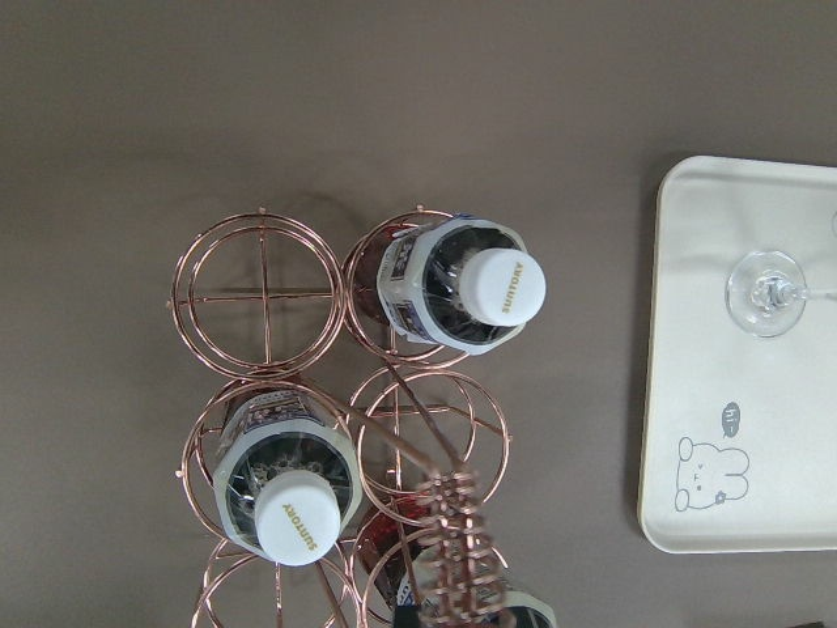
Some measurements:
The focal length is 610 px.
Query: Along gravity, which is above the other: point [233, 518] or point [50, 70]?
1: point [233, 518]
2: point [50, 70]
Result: 1
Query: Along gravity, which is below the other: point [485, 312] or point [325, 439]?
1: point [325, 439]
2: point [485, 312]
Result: 1
